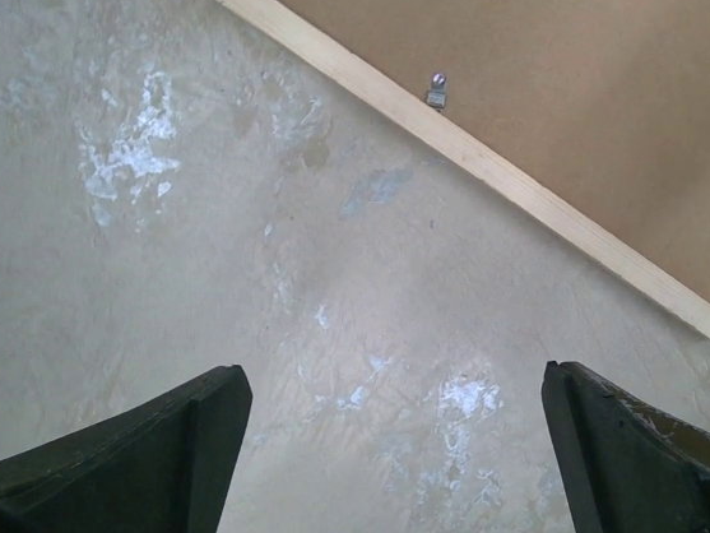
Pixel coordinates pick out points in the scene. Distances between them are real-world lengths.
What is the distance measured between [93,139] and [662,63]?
0.277 meters

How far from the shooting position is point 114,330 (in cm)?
29.3

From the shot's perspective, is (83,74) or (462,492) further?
(462,492)

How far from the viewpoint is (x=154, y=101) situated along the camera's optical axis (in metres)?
0.271

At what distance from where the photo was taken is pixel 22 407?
0.993 feet

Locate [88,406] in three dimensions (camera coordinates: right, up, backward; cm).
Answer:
(-13.7, -7.3, -30.1)

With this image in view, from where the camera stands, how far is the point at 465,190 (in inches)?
10.71

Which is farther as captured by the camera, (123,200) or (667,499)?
(123,200)

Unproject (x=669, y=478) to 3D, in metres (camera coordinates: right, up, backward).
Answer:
(0.047, -0.032, -0.075)

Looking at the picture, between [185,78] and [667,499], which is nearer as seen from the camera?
[667,499]

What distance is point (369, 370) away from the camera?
0.292 m

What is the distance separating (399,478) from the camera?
0.303m

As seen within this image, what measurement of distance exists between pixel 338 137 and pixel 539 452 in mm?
204

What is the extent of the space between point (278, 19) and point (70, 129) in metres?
0.110

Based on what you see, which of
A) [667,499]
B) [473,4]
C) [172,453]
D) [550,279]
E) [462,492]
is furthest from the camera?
[462,492]

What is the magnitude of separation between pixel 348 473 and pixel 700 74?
0.279m

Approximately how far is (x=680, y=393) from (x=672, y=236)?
3.61 inches

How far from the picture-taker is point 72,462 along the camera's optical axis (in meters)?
0.085

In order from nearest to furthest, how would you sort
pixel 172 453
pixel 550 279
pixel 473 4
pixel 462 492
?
pixel 172 453, pixel 473 4, pixel 550 279, pixel 462 492

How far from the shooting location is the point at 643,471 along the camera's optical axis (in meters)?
0.085

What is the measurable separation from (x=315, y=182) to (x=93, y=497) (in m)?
0.205

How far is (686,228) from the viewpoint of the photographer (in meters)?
0.269

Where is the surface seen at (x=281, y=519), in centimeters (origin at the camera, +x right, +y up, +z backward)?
(-4.1, -14.3, -31.1)
